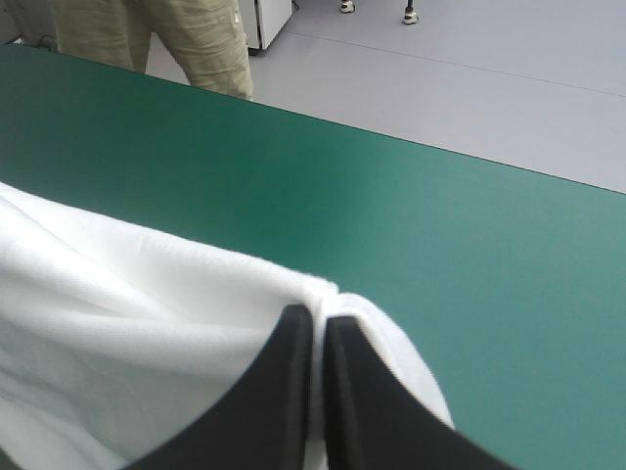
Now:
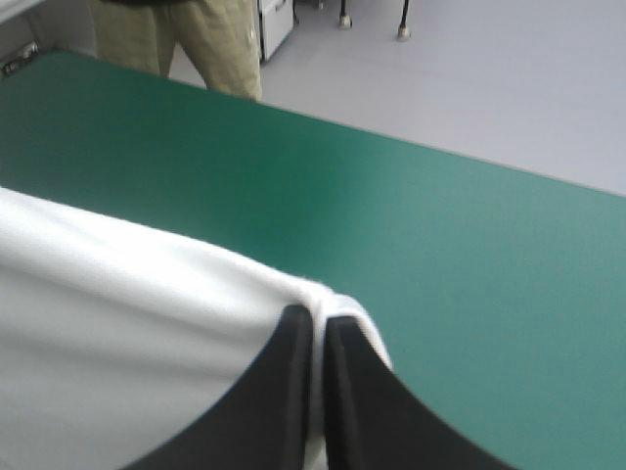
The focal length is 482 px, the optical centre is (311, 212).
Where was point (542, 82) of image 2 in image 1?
[560, 65]
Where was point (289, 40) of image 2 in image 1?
[288, 27]
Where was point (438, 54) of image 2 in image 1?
[448, 37]
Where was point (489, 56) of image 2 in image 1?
[502, 38]
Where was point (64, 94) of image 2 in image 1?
[15, 94]
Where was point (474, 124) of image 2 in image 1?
[489, 112]
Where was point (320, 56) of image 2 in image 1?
[321, 43]
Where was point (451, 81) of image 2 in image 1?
[462, 66]
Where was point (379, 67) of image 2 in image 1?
[384, 53]
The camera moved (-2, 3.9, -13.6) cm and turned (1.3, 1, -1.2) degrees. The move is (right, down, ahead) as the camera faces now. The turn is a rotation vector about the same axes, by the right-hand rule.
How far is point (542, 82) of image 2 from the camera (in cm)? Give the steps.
In image 1: (560, 65)
Lens distortion: small
Corrected for the turn = (560, 65) rotated by (-1.3, -1, 1.2) degrees = (551, 83)
Parallax in x = 551 - 542 = 9 px, too small to triangulate
Depth: about 251.9 cm
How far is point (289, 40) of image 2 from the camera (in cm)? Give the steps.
In image 1: (288, 27)
Lens distortion: small
Corrected for the turn = (288, 27) rotated by (-1.3, -1, 1.2) degrees = (284, 39)
Parallax in x = 284 - 289 = -5 px, too small to triangulate
Depth: about 280.7 cm
